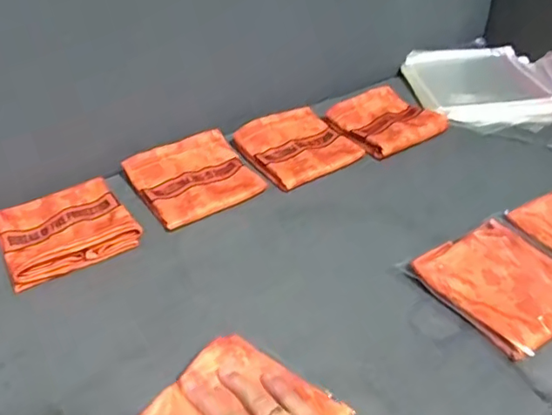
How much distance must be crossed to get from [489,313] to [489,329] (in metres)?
0.02

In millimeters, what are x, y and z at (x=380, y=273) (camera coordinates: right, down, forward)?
(100, 63, 508)

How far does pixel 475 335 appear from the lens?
1.457 ft

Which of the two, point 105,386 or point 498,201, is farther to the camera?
point 498,201

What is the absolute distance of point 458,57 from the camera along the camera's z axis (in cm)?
88.8

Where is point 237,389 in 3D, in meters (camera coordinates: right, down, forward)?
(-0.029, 0.134, 0.394)

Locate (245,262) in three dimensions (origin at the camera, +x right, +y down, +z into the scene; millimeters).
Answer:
(-29, 54, 520)

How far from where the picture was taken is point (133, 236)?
1.742 feet

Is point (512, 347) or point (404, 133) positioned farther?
point (404, 133)

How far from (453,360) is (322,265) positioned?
0.15 m

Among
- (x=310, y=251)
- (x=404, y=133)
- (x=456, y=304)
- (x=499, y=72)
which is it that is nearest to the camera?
(x=456, y=304)

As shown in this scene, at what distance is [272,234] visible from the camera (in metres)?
0.55

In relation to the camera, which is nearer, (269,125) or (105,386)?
(105,386)

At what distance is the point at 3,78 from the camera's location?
2.549ft

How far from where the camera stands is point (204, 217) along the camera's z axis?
57.3 centimetres

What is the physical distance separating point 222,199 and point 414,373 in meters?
0.27

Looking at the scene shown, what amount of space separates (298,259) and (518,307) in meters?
0.20

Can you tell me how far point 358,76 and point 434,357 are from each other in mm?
840

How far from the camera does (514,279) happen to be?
0.48 metres

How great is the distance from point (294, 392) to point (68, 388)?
0.18 m

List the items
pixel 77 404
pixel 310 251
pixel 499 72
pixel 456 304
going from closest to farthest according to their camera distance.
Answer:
pixel 77 404, pixel 456 304, pixel 310 251, pixel 499 72

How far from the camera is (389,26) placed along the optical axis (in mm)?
1073

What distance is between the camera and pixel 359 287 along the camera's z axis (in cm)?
49.5
